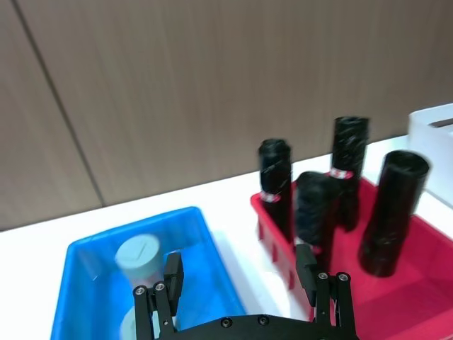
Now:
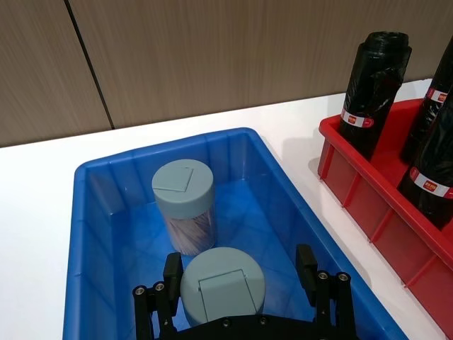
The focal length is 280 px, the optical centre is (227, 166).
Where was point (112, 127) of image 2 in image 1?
[103, 205]
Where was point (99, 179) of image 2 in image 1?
[85, 252]
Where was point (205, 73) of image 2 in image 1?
[174, 159]
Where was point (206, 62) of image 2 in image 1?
[173, 152]
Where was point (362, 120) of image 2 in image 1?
[272, 196]
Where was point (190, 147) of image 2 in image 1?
[151, 224]
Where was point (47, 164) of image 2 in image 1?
[50, 240]
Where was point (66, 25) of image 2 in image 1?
[67, 138]
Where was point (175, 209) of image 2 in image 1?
[132, 272]
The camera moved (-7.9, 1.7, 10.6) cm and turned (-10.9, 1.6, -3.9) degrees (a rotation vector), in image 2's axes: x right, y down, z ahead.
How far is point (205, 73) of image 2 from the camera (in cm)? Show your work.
Same point in image 1: (174, 159)
Lens distortion: small
Without the rotation = (174, 159) rotated by (10.9, -1.6, 3.9) degrees = (167, 101)
Disparity in x = 167 - 205 = -38 px
Pixels from centre = 167 - 227 = -60 px
Depth = (focal length * move right - pixels from centre * move ahead) / disparity = (280 * (-7.9) - (-60) * 10.6) / (-38) = (-2212 - (-636)) / (-38) = -1576 / (-38) = 41.5 cm
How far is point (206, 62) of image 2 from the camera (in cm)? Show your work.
Same point in image 1: (173, 152)
Lens distortion: small
Without the rotation = (173, 152) rotated by (10.9, -1.6, 3.9) degrees = (166, 93)
Disparity in x = 166 - 206 = -40 px
Pixels from centre = 166 - 227 = -61 px
Depth = (focal length * move right - pixels from centre * move ahead) / disparity = (280 * (-7.9) - (-61) * 10.6) / (-40) = (-2212 - (-646.6)) / (-40) = -1565.4 / (-40) = 39.1 cm
